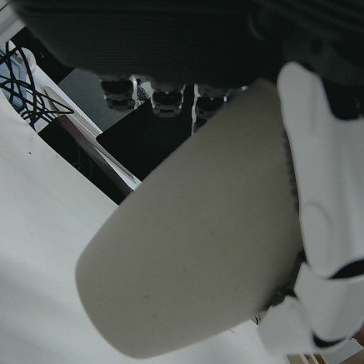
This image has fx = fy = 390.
Prompt: distance from camera to the beige cup at (186, 251)?
Response: 11.4 cm

Prompt: What is the distance between the camera and the point at (167, 298)?
Response: 12.1 cm

Prompt: Work out how far the point at (115, 19) is from the camera's viewpoint.
Response: 7.9 cm

Prompt: Checking: how far is the point at (208, 35) from my camera right now?
Response: 8.3 cm

Prompt: Find the distance between the point at (315, 227) and the camera.
Response: 8.1 cm

Prompt: depth of the point at (306, 11)
Response: 6.2 cm

